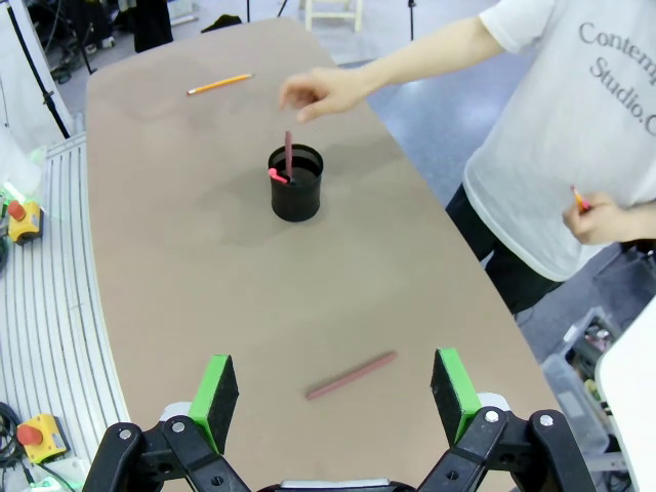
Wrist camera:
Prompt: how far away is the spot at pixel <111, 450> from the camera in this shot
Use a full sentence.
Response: The estimated depth of the spot at pixel <111, 450> from the camera is 8.9 centimetres.

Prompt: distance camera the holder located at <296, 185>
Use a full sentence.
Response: In camera coordinates, the holder located at <296, 185> has a depth of 52.6 centimetres.

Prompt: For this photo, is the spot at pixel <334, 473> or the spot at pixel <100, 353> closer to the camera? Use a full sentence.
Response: Of the two, the spot at pixel <334, 473> and the spot at pixel <100, 353>, the one nearest the camera is the spot at pixel <334, 473>.

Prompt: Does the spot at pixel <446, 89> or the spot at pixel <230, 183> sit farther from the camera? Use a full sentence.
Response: Of the pair the spot at pixel <446, 89> and the spot at pixel <230, 183>, the one farther out is the spot at pixel <446, 89>.

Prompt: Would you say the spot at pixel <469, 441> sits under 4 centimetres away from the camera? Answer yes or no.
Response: No.

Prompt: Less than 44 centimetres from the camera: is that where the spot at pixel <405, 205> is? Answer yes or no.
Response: No.

